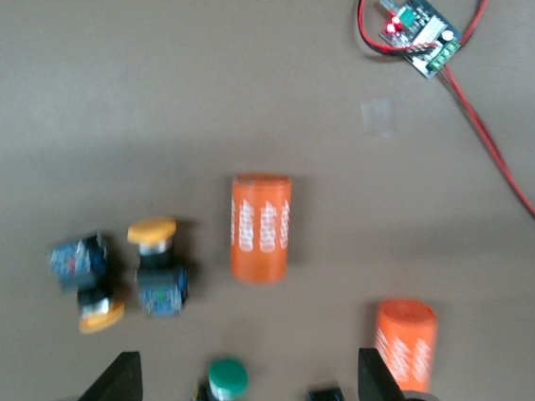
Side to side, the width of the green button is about 1.4 inches.
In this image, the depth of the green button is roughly 12.9 inches.
